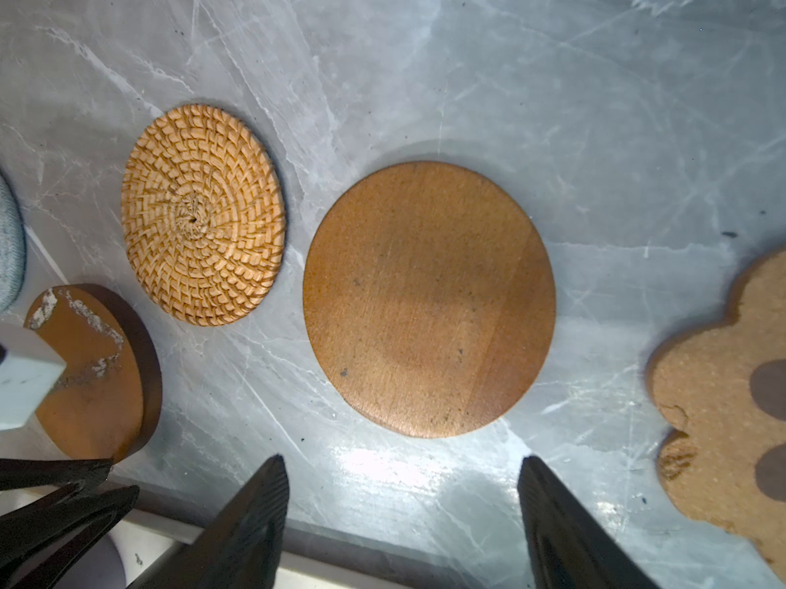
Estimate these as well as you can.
To line the gripper up with the paw coaster at (771, 387), it should move 12.4 cm right and 0.9 cm up.
The lateral offset of the rattan coaster at (201, 195) from the gripper fingertips is 11.0 cm left.
The end effector points straight at the glossy brown coaster at (431, 309) after shifting 0.8 cm right and 1.8 cm up.
To be level with the paw coaster at (771, 387), the gripper must still advance 2.6 cm.
